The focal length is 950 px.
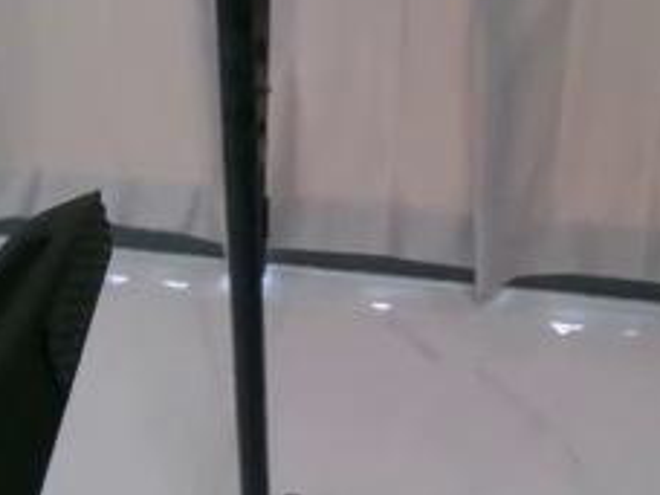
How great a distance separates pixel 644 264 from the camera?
4.927 ft

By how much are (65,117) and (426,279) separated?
2.113ft

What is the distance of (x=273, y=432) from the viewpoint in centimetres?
122.6

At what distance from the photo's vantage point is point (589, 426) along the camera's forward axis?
49.22 inches

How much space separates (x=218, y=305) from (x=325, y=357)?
0.648 ft

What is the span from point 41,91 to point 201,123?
0.269m

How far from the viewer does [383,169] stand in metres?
1.511

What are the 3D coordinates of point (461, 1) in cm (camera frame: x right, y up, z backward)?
(19.3, 35.5, -134.3)

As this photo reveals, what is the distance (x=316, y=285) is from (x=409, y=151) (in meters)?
0.264

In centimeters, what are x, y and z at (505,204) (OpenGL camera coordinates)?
(27.5, 6.6, -144.1)

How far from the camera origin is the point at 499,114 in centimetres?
137.2

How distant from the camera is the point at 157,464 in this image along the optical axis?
1171mm

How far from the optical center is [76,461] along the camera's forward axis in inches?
45.93

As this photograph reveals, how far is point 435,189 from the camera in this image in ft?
4.959

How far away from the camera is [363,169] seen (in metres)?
1.517

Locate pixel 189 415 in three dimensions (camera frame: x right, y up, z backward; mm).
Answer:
(-182, -223, -1250)
